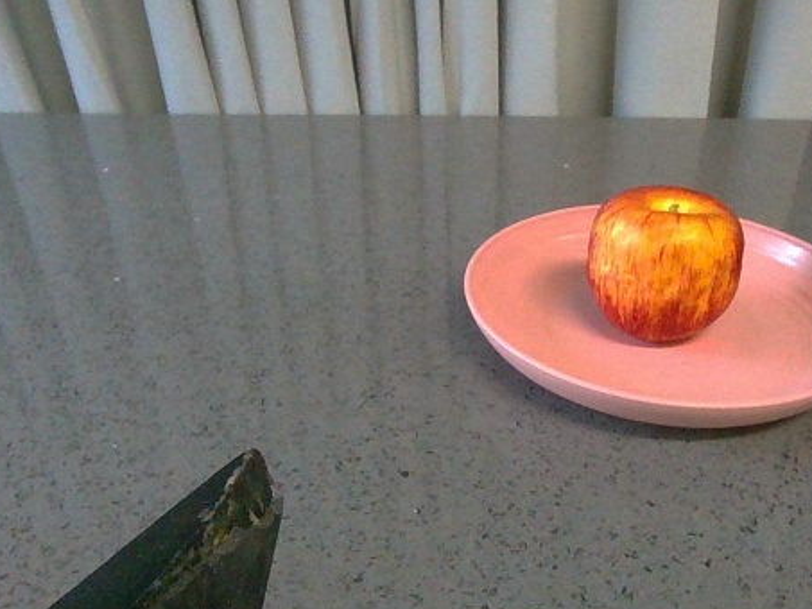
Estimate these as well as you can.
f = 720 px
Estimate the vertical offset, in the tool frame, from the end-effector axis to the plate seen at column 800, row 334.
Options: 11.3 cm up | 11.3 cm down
11.3 cm down
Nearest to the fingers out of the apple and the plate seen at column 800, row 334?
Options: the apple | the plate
the apple
